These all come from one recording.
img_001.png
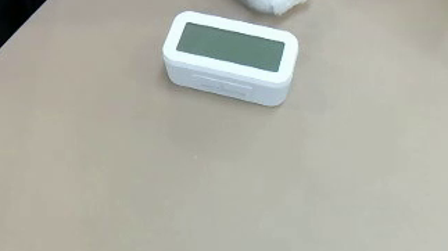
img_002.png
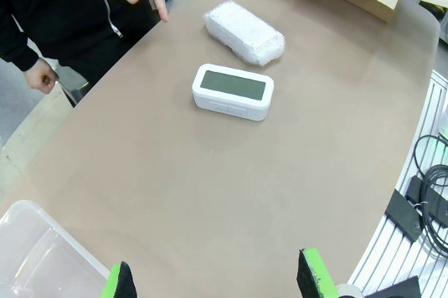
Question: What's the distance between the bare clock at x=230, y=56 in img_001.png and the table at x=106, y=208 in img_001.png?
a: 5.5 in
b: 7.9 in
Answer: b

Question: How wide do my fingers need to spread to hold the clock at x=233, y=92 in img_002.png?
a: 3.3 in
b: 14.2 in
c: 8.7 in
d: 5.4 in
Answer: a

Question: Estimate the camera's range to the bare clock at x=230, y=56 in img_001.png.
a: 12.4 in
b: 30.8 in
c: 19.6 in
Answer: c

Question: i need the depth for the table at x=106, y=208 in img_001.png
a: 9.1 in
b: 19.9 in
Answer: b

